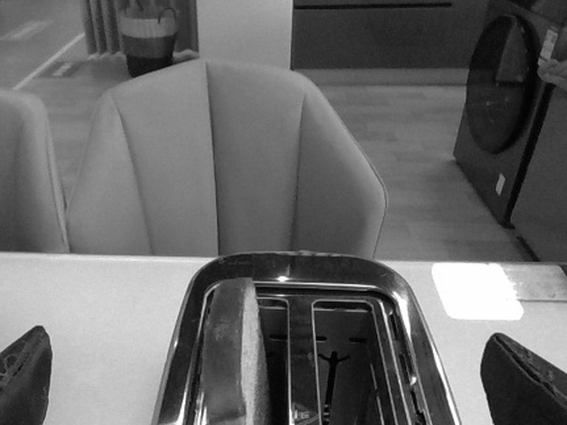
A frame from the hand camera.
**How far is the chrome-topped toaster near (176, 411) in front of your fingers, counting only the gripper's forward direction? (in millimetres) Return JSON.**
{"answer_mm": 109}

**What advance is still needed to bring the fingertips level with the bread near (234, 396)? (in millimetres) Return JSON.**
{"answer_mm": 90}

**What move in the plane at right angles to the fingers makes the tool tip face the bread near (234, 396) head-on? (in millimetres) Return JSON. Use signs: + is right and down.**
{"right_mm": -3, "down_mm": 112}

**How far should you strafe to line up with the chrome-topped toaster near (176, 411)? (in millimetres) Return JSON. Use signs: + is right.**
{"right_mm": -31}

